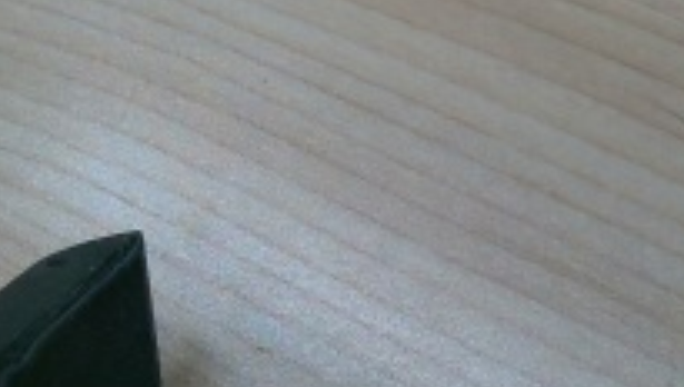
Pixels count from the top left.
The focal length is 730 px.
distance camera the surface at (251, 261)
1. 23 centimeters
2. 11 centimeters
3. 48 centimeters
4. 5 centimeters
2
What distance separates the surface at (88, 145) from the camera?
1. 12 centimeters
2. 6 centimeters
3. 23 centimeters
4. 44 centimeters
1
What is the distance between the camera and the surface at (508, 78)?
1. 12 centimeters
2. 6 centimeters
1
Report the depth value at the surface at (608, 61).
1. 21 centimeters
2. 7 centimeters
3. 38 centimeters
4. 12 centimeters
4
Where along the depth axis is the surface at (368, 241), counting from the camera?
1. 5 centimeters
2. 11 centimeters
3. 2 centimeters
4. 1 centimeter
2
What's the depth to the surface at (108, 135)?
1. 23 centimeters
2. 12 centimeters
2
What's the camera's distance to the surface at (221, 58)?
1. 13 centimeters
2. 8 centimeters
3. 19 centimeters
1
